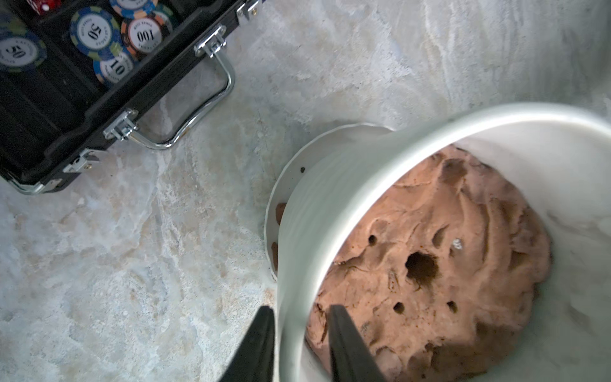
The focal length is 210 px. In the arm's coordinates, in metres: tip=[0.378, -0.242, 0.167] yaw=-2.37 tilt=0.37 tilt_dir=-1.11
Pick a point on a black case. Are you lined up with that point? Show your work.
Black case: at (60, 109)
Where the gripper would land: (302, 314)
Gap right in the picture: about -0.200 m
Gap up in the picture: about 0.110 m
Picture right, in the arm's axes = (cos(yaw), sin(yaw)) = (cos(-2.37), sin(-2.37)) = (-0.717, -0.697)
Picture up, in the arm's axes = (-sin(yaw), cos(yaw)) = (0.697, -0.717)
Move = gap right * picture right + gap up * picture up = -0.200 * (-0.717, -0.697) + 0.110 * (0.697, -0.717) = (0.220, 0.061) m
New position = tip + move = (0.378, -0.242) + (0.220, 0.061) = (0.598, -0.181) m
Distance to move = sqrt(0.220^2 + 0.061^2) = 0.228 m
Lined up (within 0.02 m)? 0.228 >= 0.02, so no
